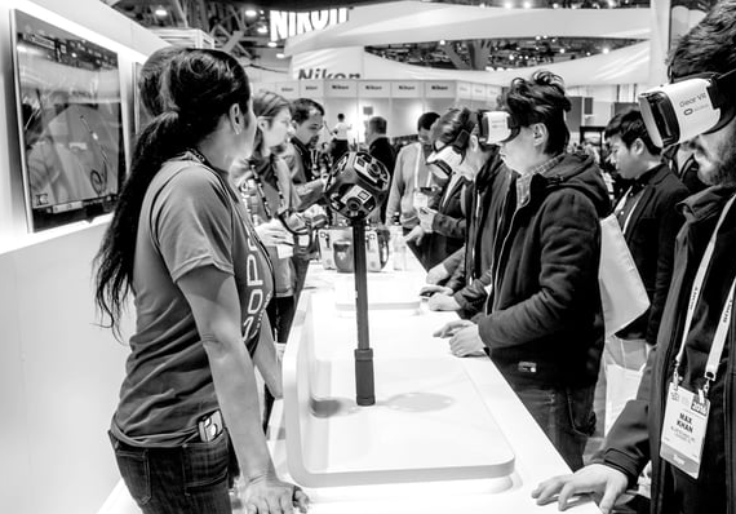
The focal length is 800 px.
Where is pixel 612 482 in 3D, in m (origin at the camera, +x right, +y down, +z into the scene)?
(0.38, 0.35, 1.22)

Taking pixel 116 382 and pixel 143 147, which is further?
pixel 116 382

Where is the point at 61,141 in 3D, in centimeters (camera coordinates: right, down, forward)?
(-104, -39, 283)

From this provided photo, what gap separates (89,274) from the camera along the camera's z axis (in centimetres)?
316

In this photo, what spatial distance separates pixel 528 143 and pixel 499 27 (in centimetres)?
818

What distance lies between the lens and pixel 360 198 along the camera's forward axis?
1.48m

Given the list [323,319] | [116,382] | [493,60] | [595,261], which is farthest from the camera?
[493,60]

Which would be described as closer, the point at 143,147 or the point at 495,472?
the point at 495,472

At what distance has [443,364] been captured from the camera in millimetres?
1878

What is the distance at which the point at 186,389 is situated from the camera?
4.94 ft

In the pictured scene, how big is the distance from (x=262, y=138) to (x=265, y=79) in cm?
1365

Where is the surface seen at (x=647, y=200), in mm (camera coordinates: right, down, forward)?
(1151, -232, 3252)

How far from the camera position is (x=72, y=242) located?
2.97 metres

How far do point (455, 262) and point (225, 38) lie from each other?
72.7 feet

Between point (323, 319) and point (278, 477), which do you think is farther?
point (323, 319)

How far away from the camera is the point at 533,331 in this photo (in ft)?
6.60

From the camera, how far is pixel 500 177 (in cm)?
298

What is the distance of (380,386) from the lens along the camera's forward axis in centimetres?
170

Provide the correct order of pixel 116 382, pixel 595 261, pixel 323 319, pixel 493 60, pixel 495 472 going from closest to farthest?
pixel 495 472, pixel 595 261, pixel 323 319, pixel 116 382, pixel 493 60

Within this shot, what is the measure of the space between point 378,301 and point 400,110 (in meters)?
12.5

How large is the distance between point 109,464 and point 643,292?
7.61ft

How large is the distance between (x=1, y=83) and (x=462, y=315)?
161 cm

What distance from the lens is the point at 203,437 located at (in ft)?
4.99
